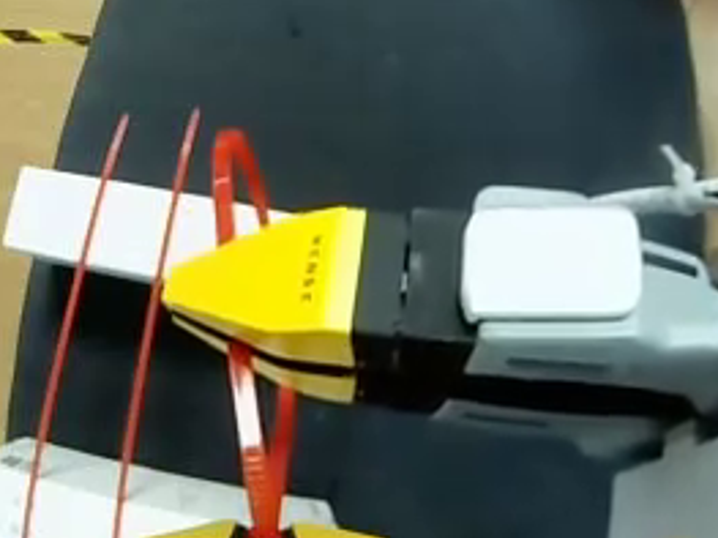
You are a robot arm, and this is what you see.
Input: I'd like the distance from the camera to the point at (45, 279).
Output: 466 mm
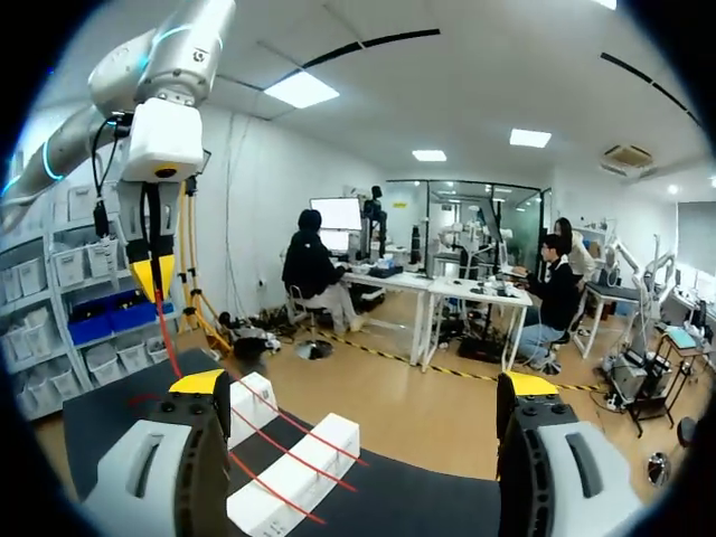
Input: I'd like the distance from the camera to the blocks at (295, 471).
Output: 244 mm
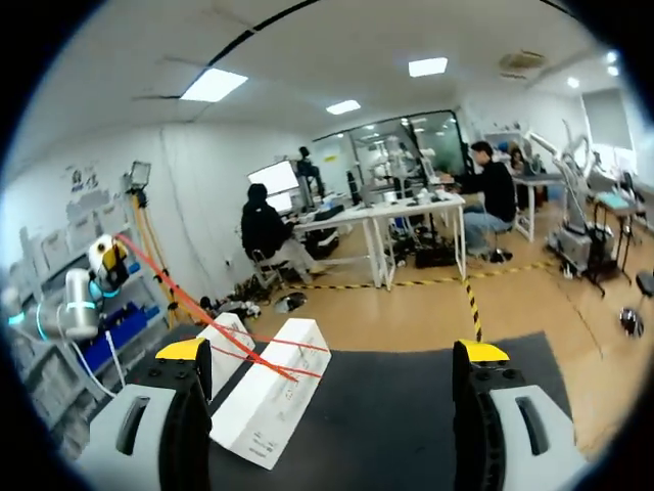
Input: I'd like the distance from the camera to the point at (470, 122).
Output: 3091 mm
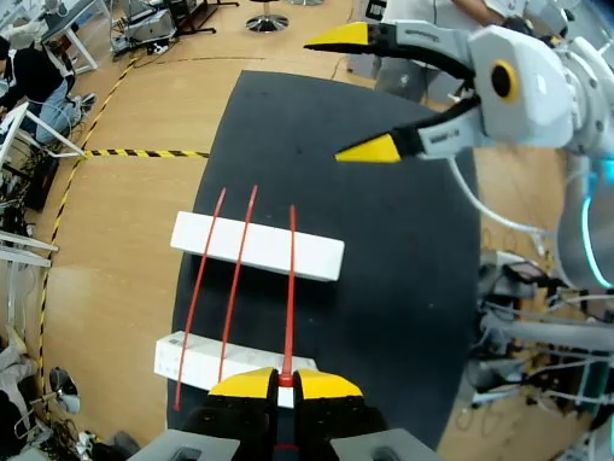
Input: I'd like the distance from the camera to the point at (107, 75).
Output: 1503 mm
